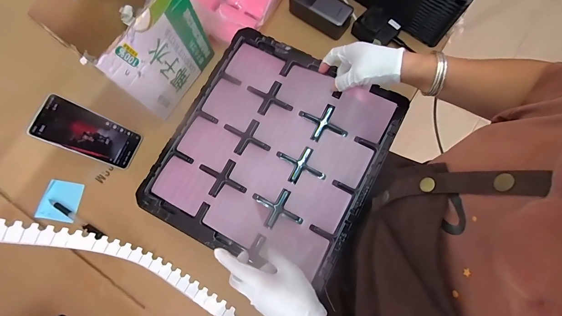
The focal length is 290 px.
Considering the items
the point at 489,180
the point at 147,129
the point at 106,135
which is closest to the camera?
the point at 489,180

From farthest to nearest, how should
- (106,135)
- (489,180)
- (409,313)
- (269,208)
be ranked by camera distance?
(106,135)
(269,208)
(409,313)
(489,180)

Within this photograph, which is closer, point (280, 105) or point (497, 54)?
point (280, 105)

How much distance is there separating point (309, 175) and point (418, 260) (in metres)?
0.22

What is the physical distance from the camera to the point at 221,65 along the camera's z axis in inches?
20.75

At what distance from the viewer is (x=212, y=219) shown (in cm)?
46.7

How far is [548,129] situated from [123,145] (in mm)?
621

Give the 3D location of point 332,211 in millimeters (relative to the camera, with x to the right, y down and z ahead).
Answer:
(83, 87, 466)

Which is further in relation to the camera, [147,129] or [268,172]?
[147,129]

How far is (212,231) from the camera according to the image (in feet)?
1.53

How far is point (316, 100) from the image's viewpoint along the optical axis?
1.637ft

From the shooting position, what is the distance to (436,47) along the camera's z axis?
2.026ft

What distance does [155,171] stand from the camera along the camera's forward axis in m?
0.49

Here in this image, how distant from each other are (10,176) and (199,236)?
1.485ft

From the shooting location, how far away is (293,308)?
0.36m

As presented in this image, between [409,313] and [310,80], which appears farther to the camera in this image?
[310,80]

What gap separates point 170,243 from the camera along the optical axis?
0.54 meters

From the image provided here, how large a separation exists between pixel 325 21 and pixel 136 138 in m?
0.46

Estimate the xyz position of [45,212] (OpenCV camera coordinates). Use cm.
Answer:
(-45.8, 10.7, 55.8)

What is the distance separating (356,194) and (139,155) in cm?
42.9

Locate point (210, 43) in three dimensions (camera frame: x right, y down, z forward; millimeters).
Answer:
(-148, -239, 598)

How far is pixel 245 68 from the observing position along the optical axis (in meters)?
0.53

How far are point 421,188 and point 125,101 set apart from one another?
543 millimetres
